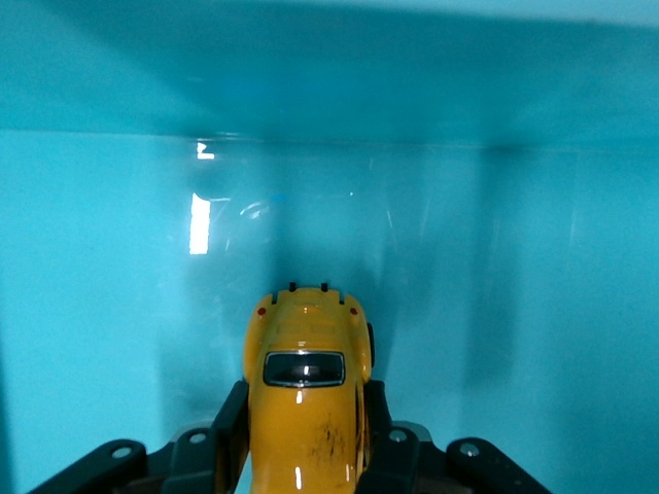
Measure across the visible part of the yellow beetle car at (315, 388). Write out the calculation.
Actual size ≈ 3.8 cm
Edges: (249, 388), (362, 388)
Size in pixels = 362 - 249 = 113 px
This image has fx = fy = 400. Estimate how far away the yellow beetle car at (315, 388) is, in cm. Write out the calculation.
Distance from the camera = focal length * actual size / size in pixels = 400 * 3.8 / 113 = 13.5 cm
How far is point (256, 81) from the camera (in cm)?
8.5
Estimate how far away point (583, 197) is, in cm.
16.6
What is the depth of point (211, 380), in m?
0.161
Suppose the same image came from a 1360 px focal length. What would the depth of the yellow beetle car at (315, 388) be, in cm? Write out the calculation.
Distance from the camera = focal length * actual size / size in pixels = 1360 * 3.8 / 113 = 45.7 cm
